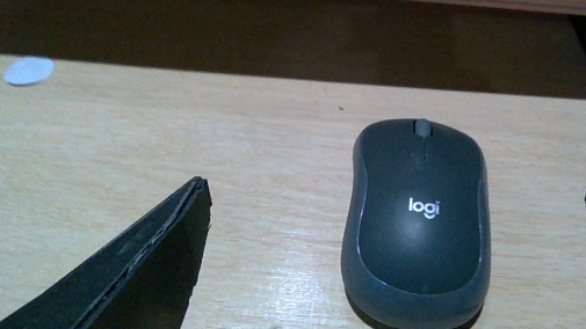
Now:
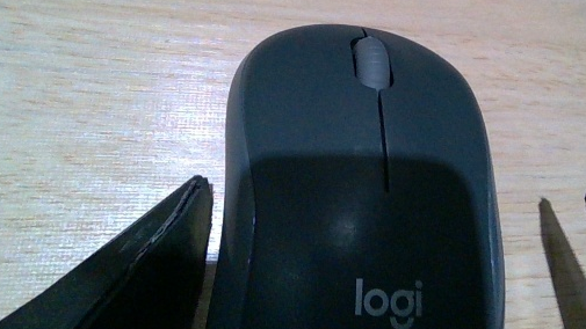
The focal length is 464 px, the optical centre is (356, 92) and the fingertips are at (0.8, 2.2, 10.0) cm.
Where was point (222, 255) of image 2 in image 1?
[351, 209]
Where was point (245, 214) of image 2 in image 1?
[362, 186]
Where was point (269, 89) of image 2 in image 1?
[372, 139]
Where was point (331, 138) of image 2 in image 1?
[400, 152]
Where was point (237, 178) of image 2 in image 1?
[358, 175]
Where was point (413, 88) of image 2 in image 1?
[444, 141]
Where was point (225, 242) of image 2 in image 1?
[352, 204]
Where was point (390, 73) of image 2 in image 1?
[431, 131]
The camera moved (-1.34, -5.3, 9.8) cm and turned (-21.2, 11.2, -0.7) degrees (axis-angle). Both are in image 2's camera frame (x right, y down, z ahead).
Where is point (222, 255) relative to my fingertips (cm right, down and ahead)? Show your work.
Match in image 1: (351, 209)
Lens distortion: small
Without the rotation = (351, 209) rotated by (21.2, -11.2, 0.7) degrees = (259, 34)
Disparity in y = 34 - 255 = -221 px
Pixels from centre = 34 - 92 = -58 px
Depth = (focal length · move down - pixels from centre · move ahead) / disparity = (464 · (-5.3) - (-58) · 9.8) / (-221) = (-2459.2 - (-568.4)) / (-221) = -1890.8 / (-221) = 8.6 cm
Right of the camera = (x - centre x) · depth / focal length = (222 - 356) · 8.6 / 464 = -2.5 cm
Down from the camera = (y - centre y) · depth / focal length = (255 - 92) · 8.6 / 464 = 3.0 cm
From the fingertips = (right, down, depth) - fingertips = (-2.5, 3.0, 8.6) - (0.8, 2.2, 10.0) = (-3.3, 0.8, -1.4) cm
Is that point where the fingertips would close? maybe
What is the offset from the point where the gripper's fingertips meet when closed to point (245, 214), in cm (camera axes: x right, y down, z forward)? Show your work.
Match in image 1: (362, 186)
Lens distortion: small
Without the rotation = (362, 186) rotated by (21.2, -11.2, 0.7) degrees = (269, 11)
Disparity in y = 11 - 214 = -203 px
Pixels from centre = 11 - 92 = -81 px
Depth = (focal length · move down - pixels from centre · move ahead) / disparity = (464 · (-5.3) - (-81) · 9.8) / (-203) = (-2459.2 - (-793.8)) / (-203) = -1665.4 / (-203) = 8.2 cm
Right of the camera = (x - centre x) · depth / focal length = (245 - 356) · 8.2 / 464 = -2.0 cm
Down from the camera = (y - centre y) · depth / focal length = (214 - 92) · 8.2 / 464 = 2.2 cm
From the fingertips = (right, down, depth) - fingertips = (-2.0, 2.2, 8.2) - (0.8, 2.2, 10.0) = (-2.8, 0.0, -1.8) cm
Is that point where the fingertips would close? maybe
